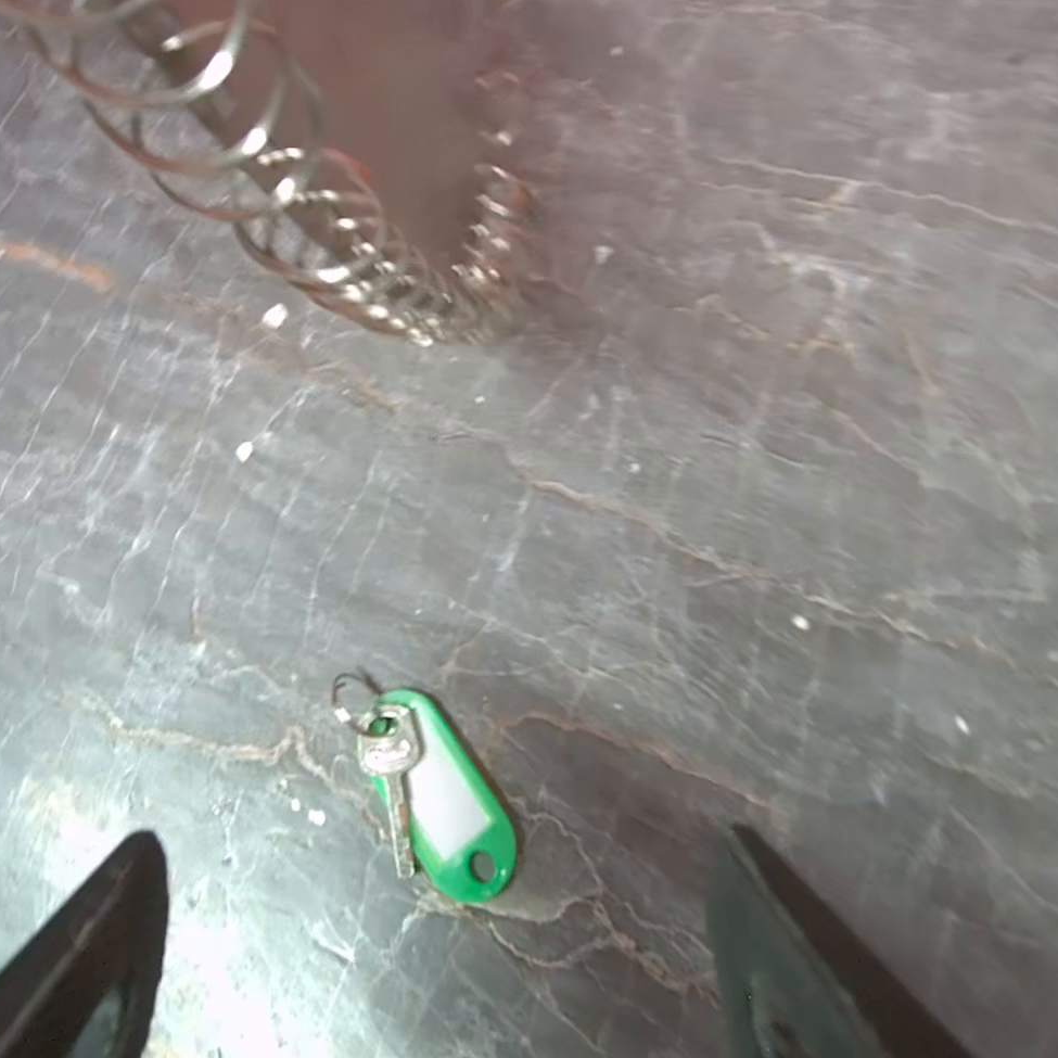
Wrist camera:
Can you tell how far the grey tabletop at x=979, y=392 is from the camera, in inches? 7.7 inches
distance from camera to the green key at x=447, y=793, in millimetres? 174 millimetres
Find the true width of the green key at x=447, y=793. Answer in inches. 1.0 inches
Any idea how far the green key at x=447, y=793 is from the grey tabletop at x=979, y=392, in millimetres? 170 millimetres
